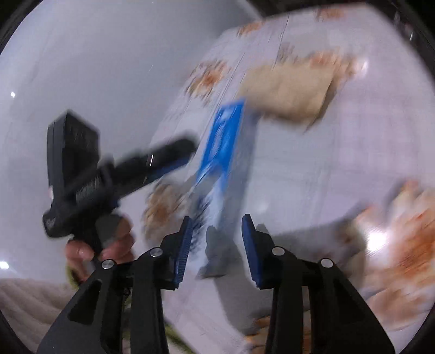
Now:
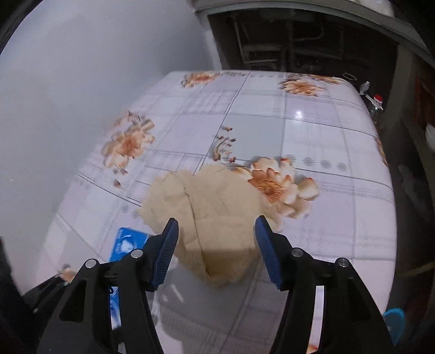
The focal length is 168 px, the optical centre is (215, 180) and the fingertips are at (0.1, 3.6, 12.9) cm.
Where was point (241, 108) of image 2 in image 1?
[291, 33]
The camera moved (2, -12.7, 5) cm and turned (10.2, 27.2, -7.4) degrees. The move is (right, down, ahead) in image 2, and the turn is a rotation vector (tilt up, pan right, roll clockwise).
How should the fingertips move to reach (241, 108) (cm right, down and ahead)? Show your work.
Match in image 1: (291, 33)
Lens distortion: too large to triangulate
Depth: about 30.5 cm
Right of the camera: about 5.0 cm
Down from the camera: about -14.0 cm
From the fingertips = (right, down, depth) - fingertips = (5.0, -14.0, 30.5) - (0.1, 3.6, 12.9) = (4.9, -17.6, 17.6) cm
Between the fingers? no
